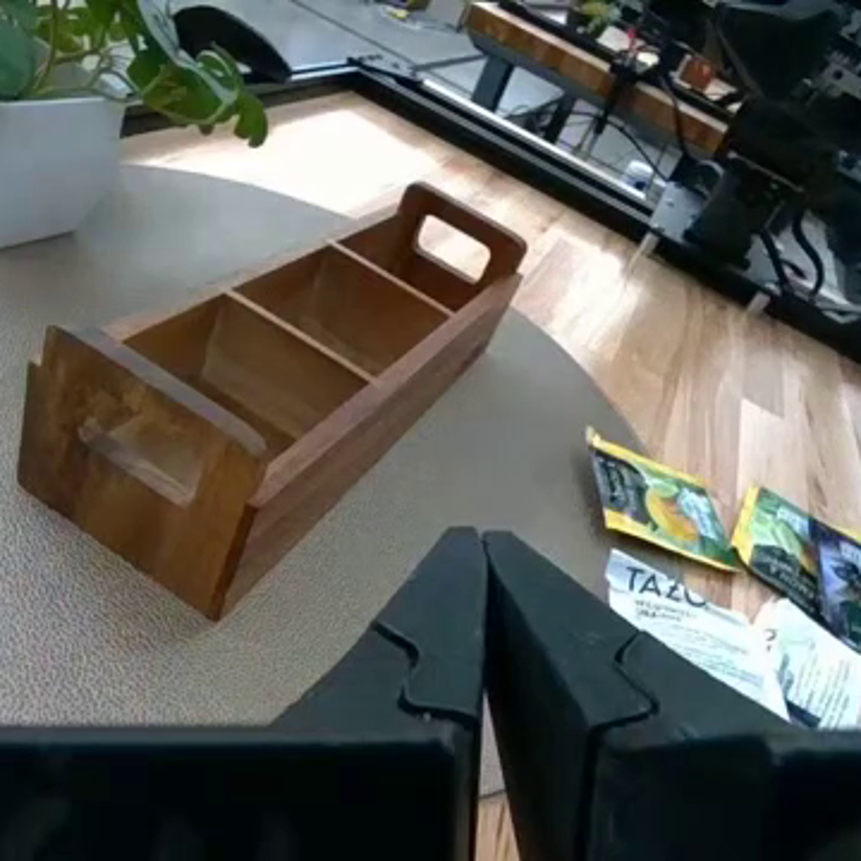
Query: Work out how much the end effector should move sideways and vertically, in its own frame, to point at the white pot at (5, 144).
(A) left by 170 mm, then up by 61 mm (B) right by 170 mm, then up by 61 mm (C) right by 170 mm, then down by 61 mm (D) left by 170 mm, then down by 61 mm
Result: A
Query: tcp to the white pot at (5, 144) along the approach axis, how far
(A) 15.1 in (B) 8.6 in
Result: B
